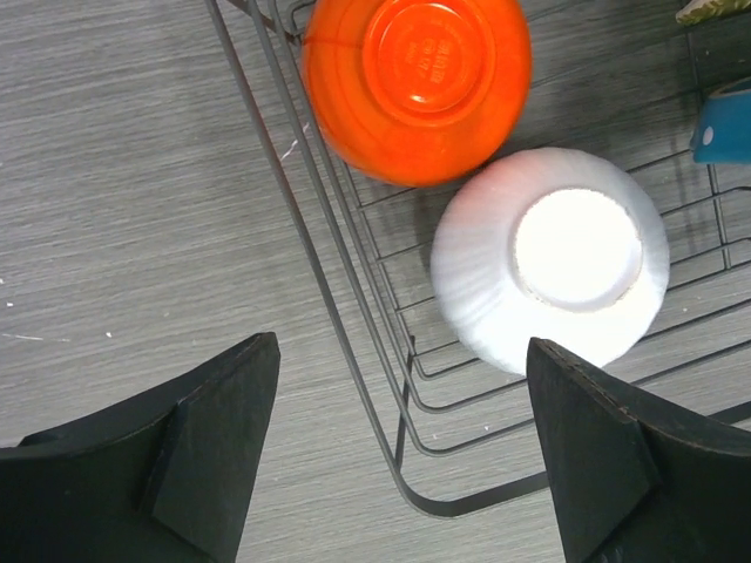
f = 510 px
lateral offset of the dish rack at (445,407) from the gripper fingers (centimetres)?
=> Around 2.6 centimetres to the right.
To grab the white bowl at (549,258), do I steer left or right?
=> I'd say right.
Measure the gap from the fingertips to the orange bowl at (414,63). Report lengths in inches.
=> Distance is 4.5 inches.
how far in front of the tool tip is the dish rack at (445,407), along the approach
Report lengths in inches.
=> Estimated 2.6 inches.
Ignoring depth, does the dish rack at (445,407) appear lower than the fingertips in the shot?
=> Yes.
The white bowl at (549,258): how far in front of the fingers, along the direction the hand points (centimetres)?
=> About 5.6 centimetres.
